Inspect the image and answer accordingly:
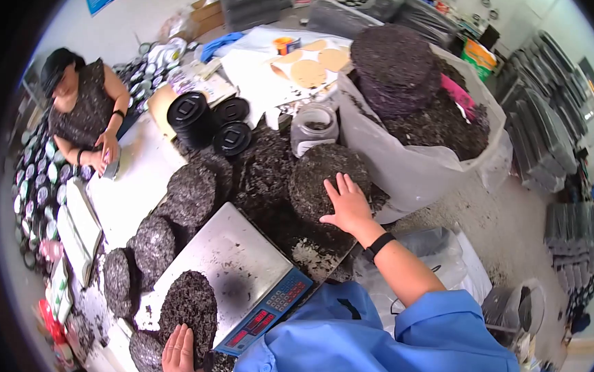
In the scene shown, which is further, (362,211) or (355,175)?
(355,175)

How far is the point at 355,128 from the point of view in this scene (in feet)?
1.87

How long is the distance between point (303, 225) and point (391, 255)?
14.14 inches

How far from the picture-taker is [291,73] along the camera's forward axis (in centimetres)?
69.5

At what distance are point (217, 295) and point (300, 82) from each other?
0.72 meters

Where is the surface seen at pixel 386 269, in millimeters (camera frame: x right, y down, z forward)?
(160, 153, 337)

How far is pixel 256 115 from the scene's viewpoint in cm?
76.2

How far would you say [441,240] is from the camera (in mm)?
1040

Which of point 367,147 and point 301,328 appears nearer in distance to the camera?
point 301,328

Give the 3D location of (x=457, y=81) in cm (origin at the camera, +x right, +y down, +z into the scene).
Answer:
(62.2, -43.5, 57.7)

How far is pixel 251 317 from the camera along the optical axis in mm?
440

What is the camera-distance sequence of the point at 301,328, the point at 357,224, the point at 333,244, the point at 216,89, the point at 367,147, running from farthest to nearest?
1. the point at 216,89
2. the point at 333,244
3. the point at 367,147
4. the point at 357,224
5. the point at 301,328

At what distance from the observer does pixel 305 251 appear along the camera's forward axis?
652 millimetres

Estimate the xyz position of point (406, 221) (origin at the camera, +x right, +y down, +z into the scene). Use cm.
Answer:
(77.4, 24.8, 134.0)

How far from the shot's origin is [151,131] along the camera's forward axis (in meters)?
0.79

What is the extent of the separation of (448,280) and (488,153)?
0.79 m

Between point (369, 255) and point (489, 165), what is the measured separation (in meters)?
1.84

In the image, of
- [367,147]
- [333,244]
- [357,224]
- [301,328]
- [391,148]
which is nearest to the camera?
[301,328]

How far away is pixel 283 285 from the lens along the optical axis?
0.47 metres

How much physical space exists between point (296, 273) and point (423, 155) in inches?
16.91

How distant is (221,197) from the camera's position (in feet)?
2.12

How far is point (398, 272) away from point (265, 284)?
292 millimetres

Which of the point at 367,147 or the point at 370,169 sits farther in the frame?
the point at 370,169
